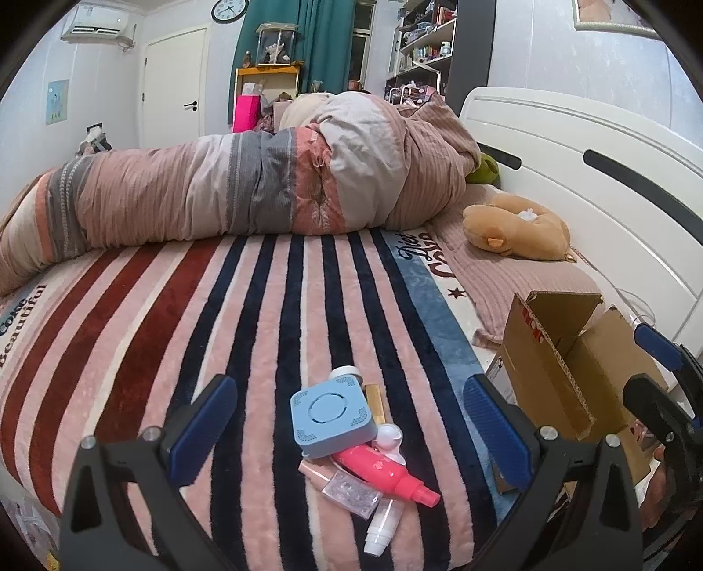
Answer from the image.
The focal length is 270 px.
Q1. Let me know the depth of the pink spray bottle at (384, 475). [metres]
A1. about 0.201 m

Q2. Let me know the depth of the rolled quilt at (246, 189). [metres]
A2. about 0.512 m

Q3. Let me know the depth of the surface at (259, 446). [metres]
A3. about 0.246 m

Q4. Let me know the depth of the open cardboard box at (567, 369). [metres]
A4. about 0.149 m

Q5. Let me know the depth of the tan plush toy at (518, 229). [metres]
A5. about 0.477 m

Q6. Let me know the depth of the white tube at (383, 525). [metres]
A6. about 0.177 m

